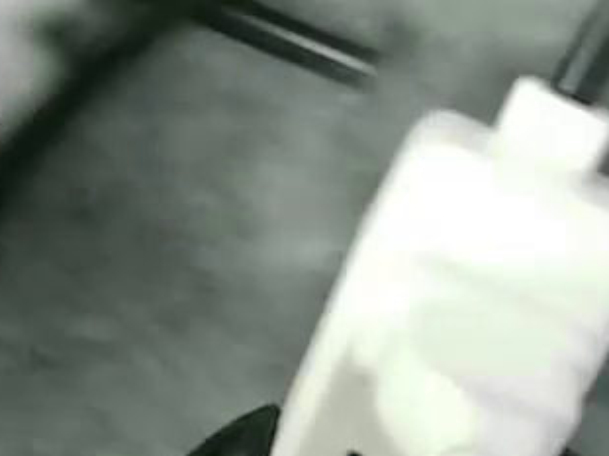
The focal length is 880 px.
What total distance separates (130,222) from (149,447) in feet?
0.108

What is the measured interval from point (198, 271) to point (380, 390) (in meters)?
0.039

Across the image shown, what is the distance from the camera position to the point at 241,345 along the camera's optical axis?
122 millimetres

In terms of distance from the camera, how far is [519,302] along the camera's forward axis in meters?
0.086

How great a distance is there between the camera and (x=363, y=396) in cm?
9.4

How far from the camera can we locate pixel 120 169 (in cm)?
12.0

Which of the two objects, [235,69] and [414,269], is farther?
[235,69]

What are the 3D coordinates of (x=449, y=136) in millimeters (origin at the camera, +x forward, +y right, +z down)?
(89, 15, -9)

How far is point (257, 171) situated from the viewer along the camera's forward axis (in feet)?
0.382

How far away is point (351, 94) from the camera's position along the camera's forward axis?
11.2 cm

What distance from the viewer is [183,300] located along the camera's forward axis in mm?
123

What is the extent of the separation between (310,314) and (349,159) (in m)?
0.022

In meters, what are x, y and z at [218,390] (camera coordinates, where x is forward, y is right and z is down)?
(0.125, -0.012, 0.023)

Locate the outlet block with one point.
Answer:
(488, 274)

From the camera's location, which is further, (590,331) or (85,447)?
(85,447)

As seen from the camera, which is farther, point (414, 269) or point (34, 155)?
point (34, 155)

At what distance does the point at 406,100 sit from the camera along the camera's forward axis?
0.362 ft
